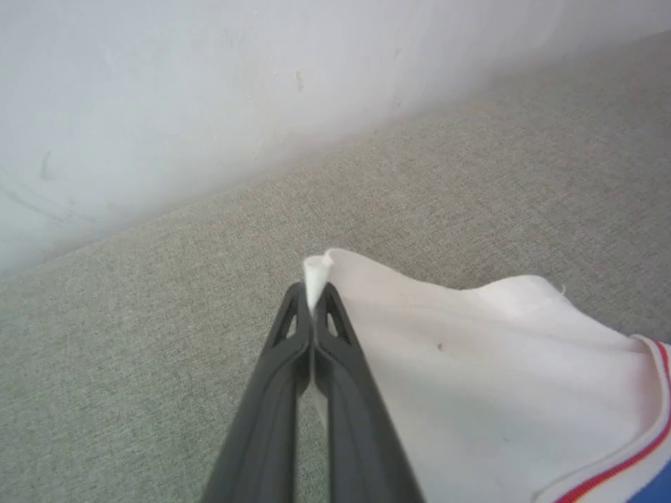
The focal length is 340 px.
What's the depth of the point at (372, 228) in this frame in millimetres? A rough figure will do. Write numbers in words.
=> two hundred twenty-two millimetres
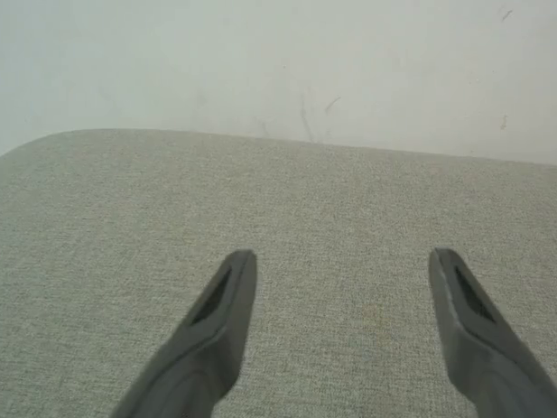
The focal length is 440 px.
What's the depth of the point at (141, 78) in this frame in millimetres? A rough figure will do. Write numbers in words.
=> six hundred forty-nine millimetres
